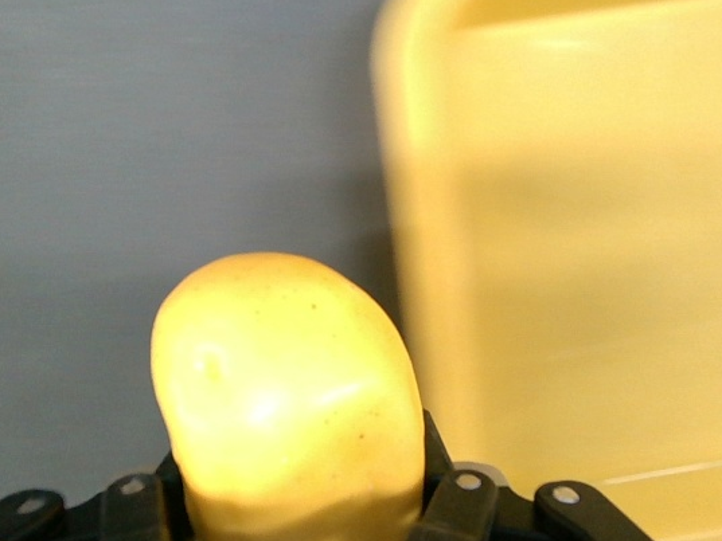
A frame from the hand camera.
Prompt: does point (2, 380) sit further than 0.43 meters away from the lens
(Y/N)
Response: N.

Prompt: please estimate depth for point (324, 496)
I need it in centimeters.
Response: 11.0 centimeters.

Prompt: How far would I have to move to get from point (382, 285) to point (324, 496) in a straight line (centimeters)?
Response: 11.0 centimeters.

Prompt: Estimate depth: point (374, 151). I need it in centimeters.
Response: 19.7 centimeters.

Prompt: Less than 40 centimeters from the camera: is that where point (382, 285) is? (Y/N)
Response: Y.

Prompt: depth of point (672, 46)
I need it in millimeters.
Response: 193 millimeters.

